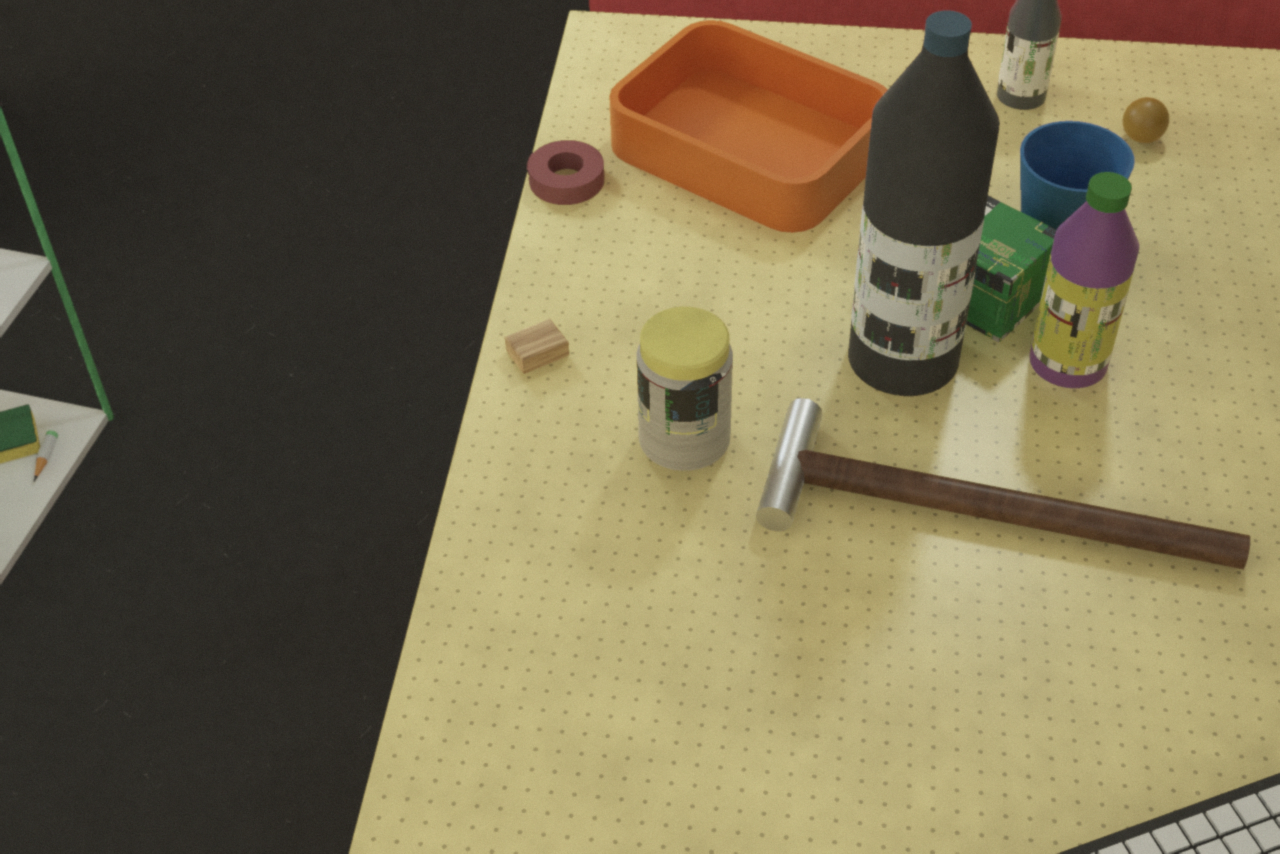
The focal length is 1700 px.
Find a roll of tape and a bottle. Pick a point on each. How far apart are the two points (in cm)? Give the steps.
Roll of tape: pixel (566, 184), depth ≈ 146.8 cm
Bottle: pixel (922, 216), depth ≈ 118.4 cm
Difference across the image ≈ 26.8 cm
Depth difference = 146.8 − 118.4 = 28.4 cm
Total distance = √(difference across the image² + depth difference²) = √(26.8² + 28.4²) = 39.0 cm
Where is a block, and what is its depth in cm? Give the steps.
Pixel: (537, 346)
Opposite edges: (511, 356), (563, 335)
Apparent size = √((563 − 511)² + (356 − 335)²) = 56 px
Real size ≈ 4.5 cm
Depth = focal length × real size ÷ apparent size = 1700 × 4.5 ÷ 56 = 136.6 cm
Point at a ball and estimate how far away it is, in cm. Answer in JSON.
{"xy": [1146, 120], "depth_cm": 149.2}
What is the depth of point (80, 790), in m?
2.018
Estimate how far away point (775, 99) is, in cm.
157.0
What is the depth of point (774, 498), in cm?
121.6
